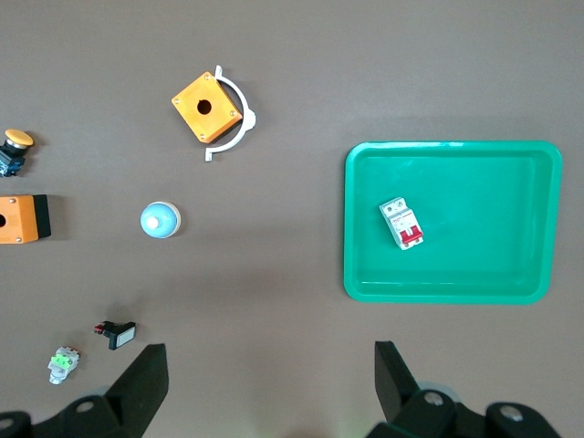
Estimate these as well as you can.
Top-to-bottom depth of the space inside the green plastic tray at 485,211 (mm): 26
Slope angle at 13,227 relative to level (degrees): 4
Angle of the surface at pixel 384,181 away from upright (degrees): 90
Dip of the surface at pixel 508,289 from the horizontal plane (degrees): 47
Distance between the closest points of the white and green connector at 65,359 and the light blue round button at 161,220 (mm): 285
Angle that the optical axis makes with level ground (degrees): 81
